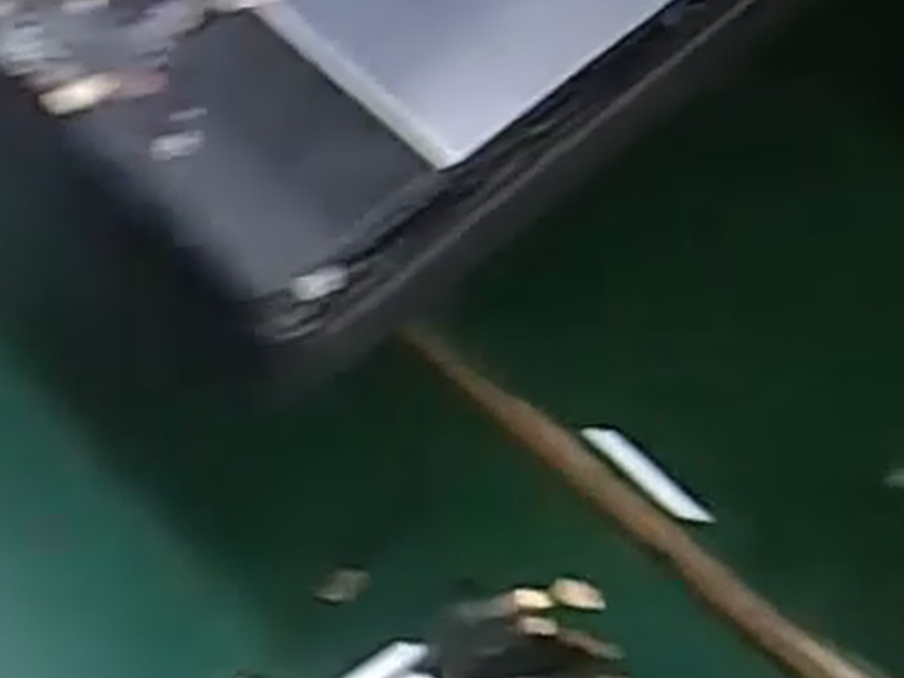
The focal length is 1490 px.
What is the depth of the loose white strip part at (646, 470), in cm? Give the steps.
Edges: (591, 427), (706, 525)
Real size ~ 3.4 cm
Size in the image = sqrt((706 - 591)**2 + (525 - 427)**2) = 151 px
Depth = focal length * real size / size in the image = 1490 * 3.4 / 151 = 33.5 cm
